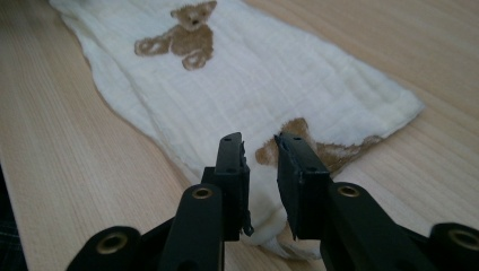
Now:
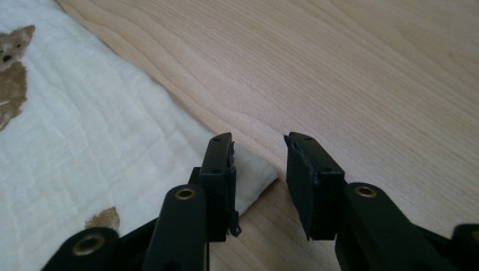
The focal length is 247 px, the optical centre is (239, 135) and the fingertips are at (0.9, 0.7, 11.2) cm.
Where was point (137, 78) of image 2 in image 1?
[306, 36]
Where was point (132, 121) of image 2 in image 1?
[307, 63]
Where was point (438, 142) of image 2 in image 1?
out of view
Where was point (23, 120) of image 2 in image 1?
[215, 62]
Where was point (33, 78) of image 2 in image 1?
[217, 36]
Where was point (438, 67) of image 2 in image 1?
out of view
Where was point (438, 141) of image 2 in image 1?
out of view
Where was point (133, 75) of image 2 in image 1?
[304, 34]
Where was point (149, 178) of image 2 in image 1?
[326, 100]
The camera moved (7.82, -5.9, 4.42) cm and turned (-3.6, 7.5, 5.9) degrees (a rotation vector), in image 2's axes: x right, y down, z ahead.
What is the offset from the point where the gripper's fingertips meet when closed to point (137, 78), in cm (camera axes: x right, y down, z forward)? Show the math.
Same point in image 1: (306, 36)
Lens distortion: small
Without the rotation = (306, 36) rotated by (3.6, -7.5, -5.9) degrees = (262, 15)
Parallax in x = 262 − 137 = 125 px
Pixels from centre = 262 − 239 = 23 px
Depth = (focal length × move right − pixels from centre × move ahead) / parallax = (247 × 7.82 − 23 × 4.42) / 125 = (1931.54 − 101.66) / 125 = 1829.88 / 125 = 14.6 cm
Right of the camera = (x − centre x) × depth / focal length = (137 − 239) × 14.6 / 247 = -6.0 cm
Down from the camera = (y − centre y) × depth / focal length = (78 − 135) × 14.6 / 247 = -3.4 cm
Offset = (right, down, depth) − fingertips = (-6.0, -3.4, 14.6) − (0.9, 0.7, 11.2) = (-6.9, -4.1, 3.4) cm
Between the fingers? no
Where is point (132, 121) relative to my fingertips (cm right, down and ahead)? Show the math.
Same point in image 1: (307, 63)
Lens distortion: small
Without the rotation = (307, 63) rotated by (3.6, -7.5, -5.9) degrees = (266, 43)
Parallax in x = 266 − 132 = 134 px
Pixels from centre = 266 − 239 = 27 px
Depth = (focal length × move right − pixels from centre × move ahead) / parallax = (247 × 7.82 − 27 × 4.42) / 134 = (1931.54 − 119.34) / 134 = 1812.2 / 134 = 13.5 cm
Right of the camera = (x − centre x) × depth / focal length = (132 − 239) × 13.5 / 247 = -5.8 cm
Down from the camera = (y − centre y) × depth / focal length = (121 − 135) × 13.5 / 247 = -0.8 cm
Offset = (right, down, depth) − fingertips = (-5.8, -0.8, 13.5) − (0.9, 0.7, 11.2) = (-6.7, -1.5, 2.3) cm
Between the fingers? no
